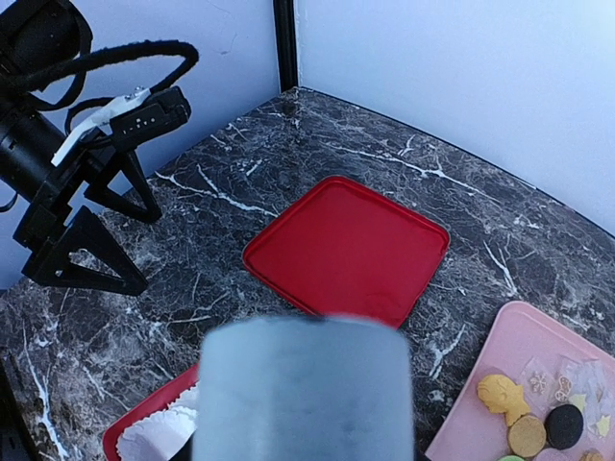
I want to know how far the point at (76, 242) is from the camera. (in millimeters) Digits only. 165
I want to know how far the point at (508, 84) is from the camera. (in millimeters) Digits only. 392
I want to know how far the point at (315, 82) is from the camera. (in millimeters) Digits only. 649
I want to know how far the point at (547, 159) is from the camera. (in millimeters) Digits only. 413
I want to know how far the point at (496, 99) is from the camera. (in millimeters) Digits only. 421
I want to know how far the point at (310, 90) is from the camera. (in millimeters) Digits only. 628
